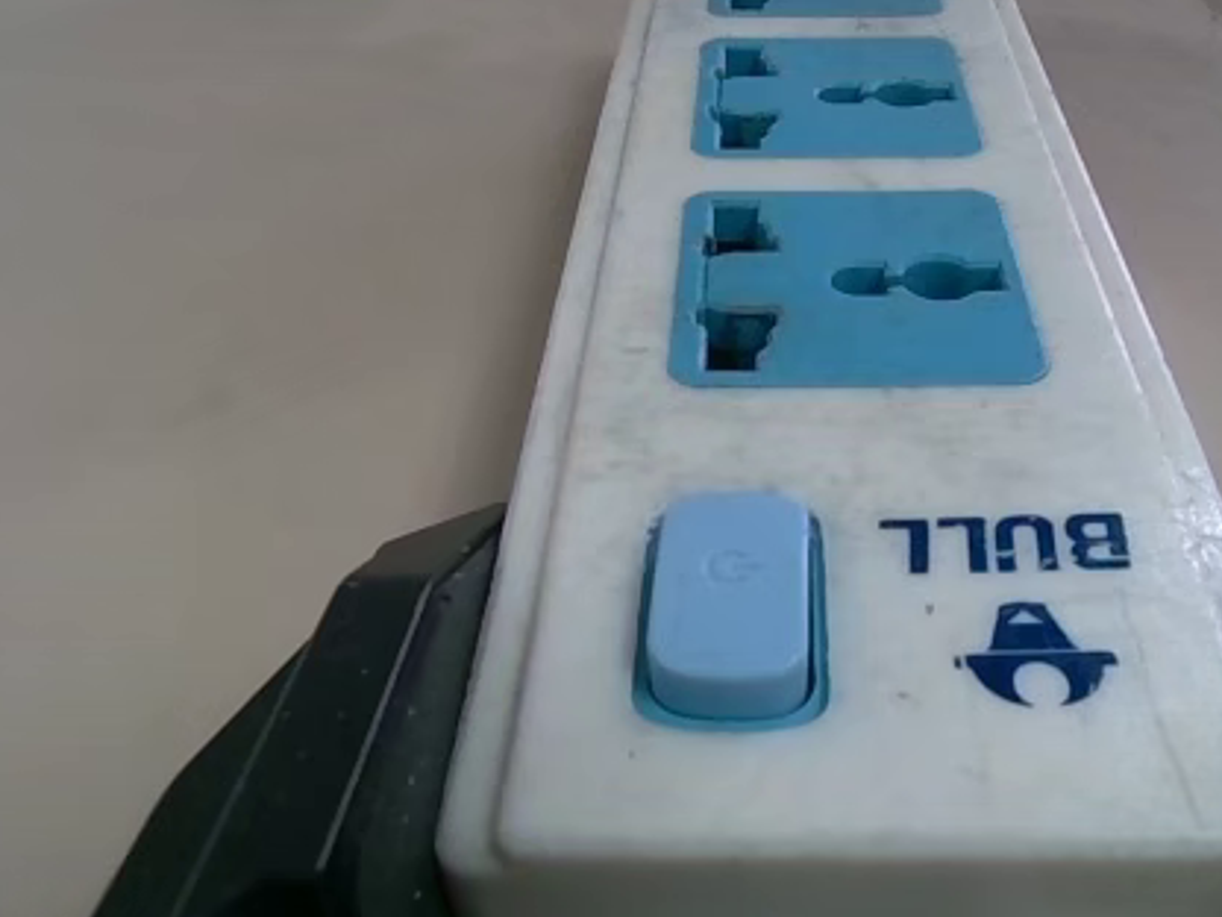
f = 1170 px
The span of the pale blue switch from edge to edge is 1 cm.
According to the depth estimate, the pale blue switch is 8 cm from the camera.
